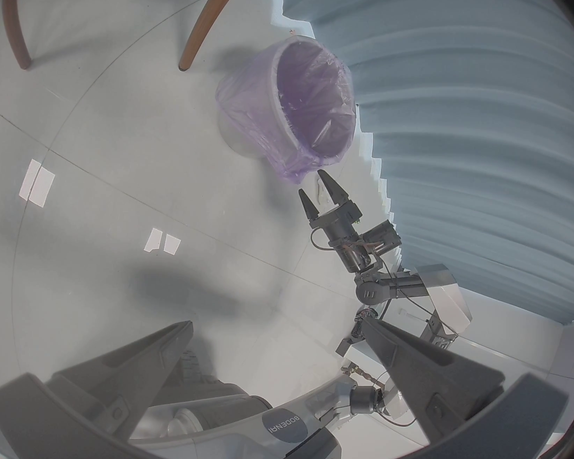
Checking: how far is pixel (353, 308) from my camera right now? Answer in cm. Number only.
135.6
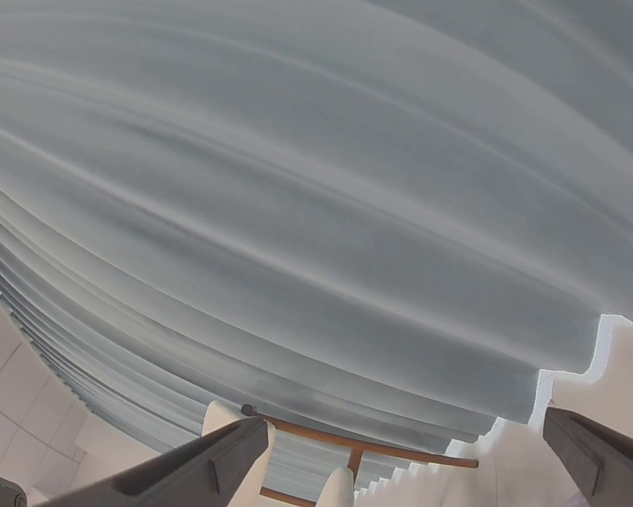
Checking: how far is pixel (155, 160) from my camera right now? Answer in cm. Number only.
55.9
